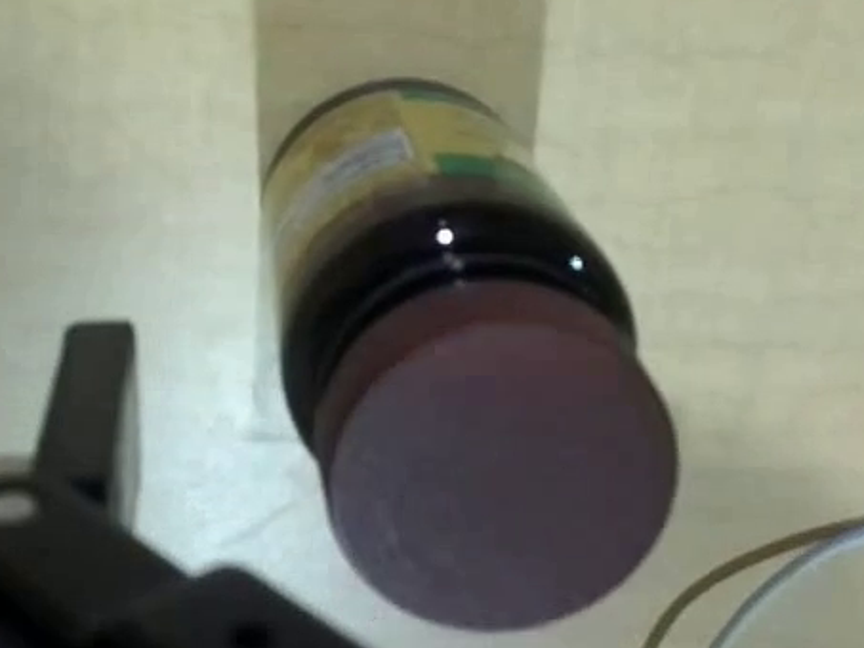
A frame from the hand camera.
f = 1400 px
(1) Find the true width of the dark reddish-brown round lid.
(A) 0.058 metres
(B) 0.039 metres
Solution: (B)
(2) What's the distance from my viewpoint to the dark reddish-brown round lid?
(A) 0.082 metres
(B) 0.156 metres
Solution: (B)
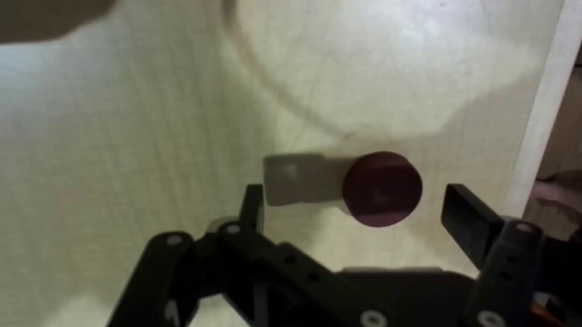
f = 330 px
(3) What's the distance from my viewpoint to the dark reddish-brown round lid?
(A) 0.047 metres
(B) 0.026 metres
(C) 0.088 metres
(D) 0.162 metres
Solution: (D)
